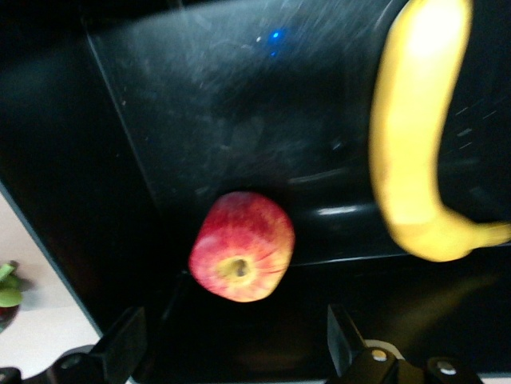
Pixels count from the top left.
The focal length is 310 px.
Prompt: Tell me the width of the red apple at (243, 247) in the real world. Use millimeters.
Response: About 61 mm, judging by the image.

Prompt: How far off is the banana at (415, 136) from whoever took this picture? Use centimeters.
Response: 17.5 cm, roughly.

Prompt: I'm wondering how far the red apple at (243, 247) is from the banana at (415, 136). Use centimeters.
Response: I'd say 11.9 cm.

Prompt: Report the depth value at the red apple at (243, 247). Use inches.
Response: 7.4 in.

